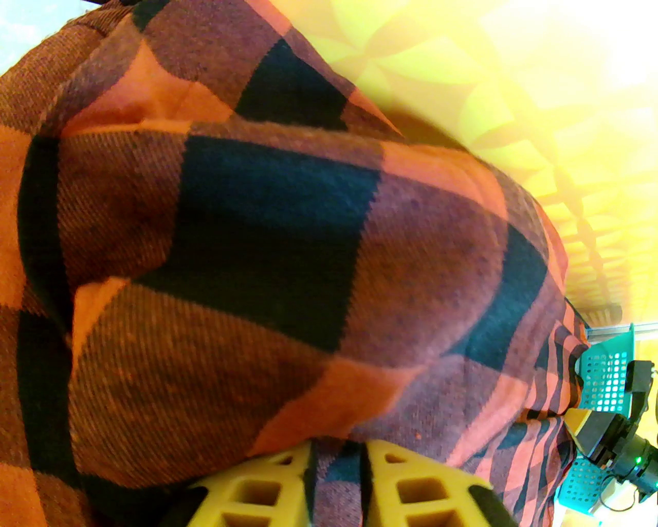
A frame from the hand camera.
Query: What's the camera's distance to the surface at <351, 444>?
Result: The camera is 91 mm from the surface at <351, 444>.
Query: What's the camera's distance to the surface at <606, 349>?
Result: The camera is 400 mm from the surface at <606, 349>.
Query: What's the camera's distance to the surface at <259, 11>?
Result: The camera is 83 mm from the surface at <259, 11>.
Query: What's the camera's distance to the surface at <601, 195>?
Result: The camera is 155 mm from the surface at <601, 195>.
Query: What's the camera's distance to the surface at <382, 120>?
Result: The camera is 122 mm from the surface at <382, 120>.
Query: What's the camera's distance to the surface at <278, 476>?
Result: The camera is 67 mm from the surface at <278, 476>.
